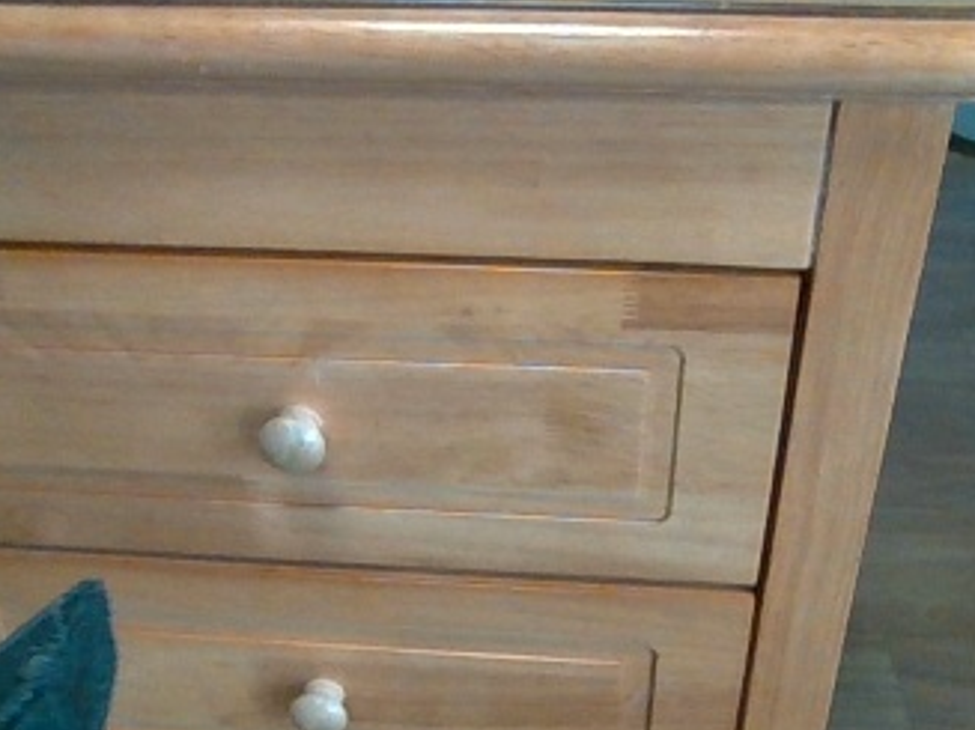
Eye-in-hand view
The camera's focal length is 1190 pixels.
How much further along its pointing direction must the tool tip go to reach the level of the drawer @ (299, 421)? 29.7 cm or so.
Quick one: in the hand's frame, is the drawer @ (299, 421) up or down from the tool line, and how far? Shift 17.9 cm down.
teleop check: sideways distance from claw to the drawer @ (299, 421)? Approximately 7.5 cm to the left.
